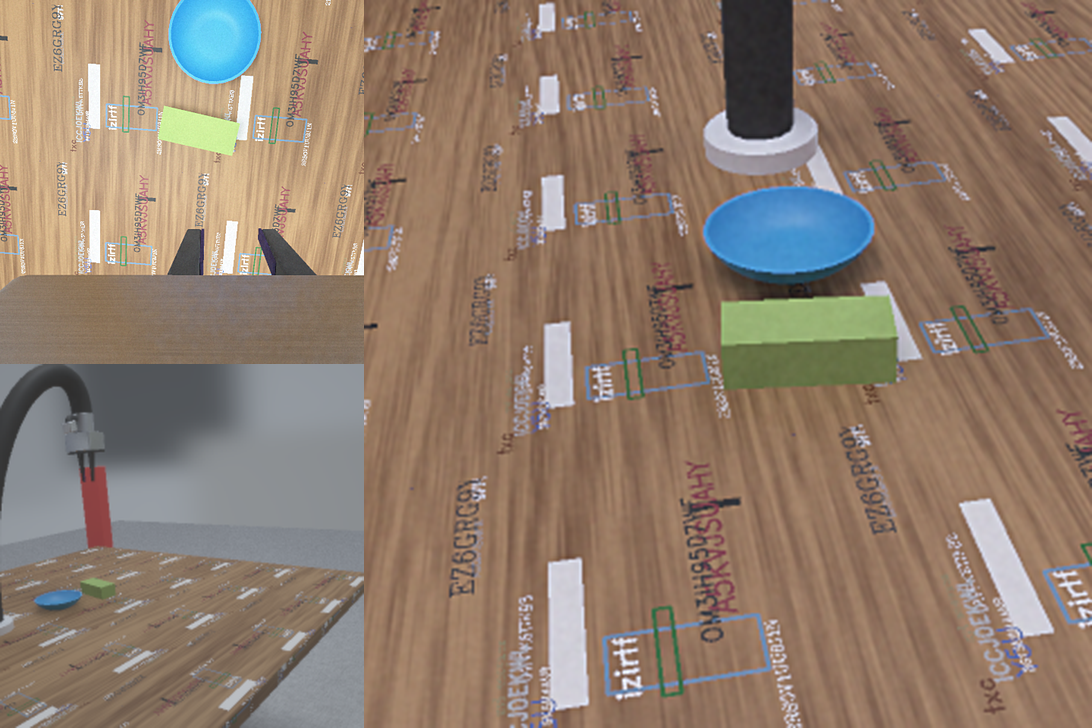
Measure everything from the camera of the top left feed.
**In the gripper's frame of reference, is the block up or down from the jaws' axis, and how much?**
up 2.6 cm

**Estimate the sideways and vertical offset of the bowl from the gripper's line of sight.**
left 0.2 cm, up 14.1 cm

**Approach-axis distance from fingertips to the block, please.**
around 26.3 cm

**How far is it, along the gripper's heading, from the fingertips to the bowl?**
around 29.4 cm

**Relative to my fingertips, how far to the side is the block?**
left 2.3 cm

